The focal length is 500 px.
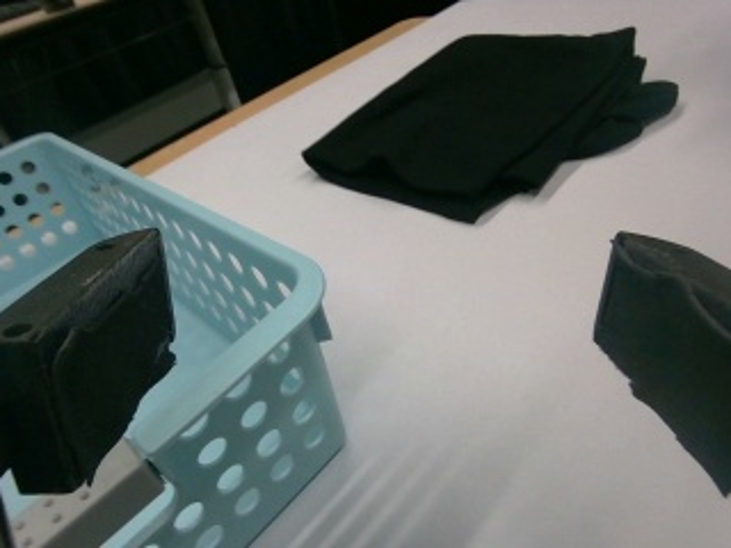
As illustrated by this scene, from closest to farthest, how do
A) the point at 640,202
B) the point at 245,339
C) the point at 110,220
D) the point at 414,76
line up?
the point at 245,339 < the point at 640,202 < the point at 110,220 < the point at 414,76

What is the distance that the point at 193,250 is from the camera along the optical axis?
21.0cm

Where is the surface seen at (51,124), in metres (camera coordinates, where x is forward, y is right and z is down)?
(1.570, -1.020, -0.486)

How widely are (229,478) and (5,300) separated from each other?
262mm

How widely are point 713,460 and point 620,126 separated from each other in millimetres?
299

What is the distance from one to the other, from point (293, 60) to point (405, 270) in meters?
1.861

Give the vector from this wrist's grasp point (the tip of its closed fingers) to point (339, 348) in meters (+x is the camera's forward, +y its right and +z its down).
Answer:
(0.120, -0.019, 0.033)

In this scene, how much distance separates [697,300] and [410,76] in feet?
1.214

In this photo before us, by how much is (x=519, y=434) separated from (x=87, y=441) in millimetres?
149

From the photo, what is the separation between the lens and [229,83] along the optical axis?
1830mm

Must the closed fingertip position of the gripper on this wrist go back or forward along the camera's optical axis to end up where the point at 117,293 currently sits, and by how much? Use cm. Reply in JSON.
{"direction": "back", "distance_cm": 3.2}

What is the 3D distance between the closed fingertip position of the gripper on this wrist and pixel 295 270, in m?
0.043

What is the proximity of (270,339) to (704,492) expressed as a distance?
14.1 cm

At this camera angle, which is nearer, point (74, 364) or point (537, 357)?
point (74, 364)

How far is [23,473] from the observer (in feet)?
0.224

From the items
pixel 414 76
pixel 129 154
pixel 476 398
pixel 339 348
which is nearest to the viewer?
pixel 476 398

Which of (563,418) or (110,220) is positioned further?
(110,220)

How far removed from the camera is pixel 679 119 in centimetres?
33.3

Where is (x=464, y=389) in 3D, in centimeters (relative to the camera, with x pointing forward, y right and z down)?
(20.0, 4.0, 4.6)

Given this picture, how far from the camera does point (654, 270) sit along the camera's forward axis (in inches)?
3.04

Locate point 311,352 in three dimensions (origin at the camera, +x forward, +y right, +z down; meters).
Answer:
(0.153, -0.017, 0.024)

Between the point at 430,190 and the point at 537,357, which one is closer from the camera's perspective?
the point at 537,357

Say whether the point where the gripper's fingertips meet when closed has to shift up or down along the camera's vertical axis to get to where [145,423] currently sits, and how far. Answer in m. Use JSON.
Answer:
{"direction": "down", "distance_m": 0.032}

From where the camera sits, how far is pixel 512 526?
15.7 cm

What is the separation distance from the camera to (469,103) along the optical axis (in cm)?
35.8

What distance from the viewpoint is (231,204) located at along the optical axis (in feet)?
1.200

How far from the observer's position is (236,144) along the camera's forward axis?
0.451 meters
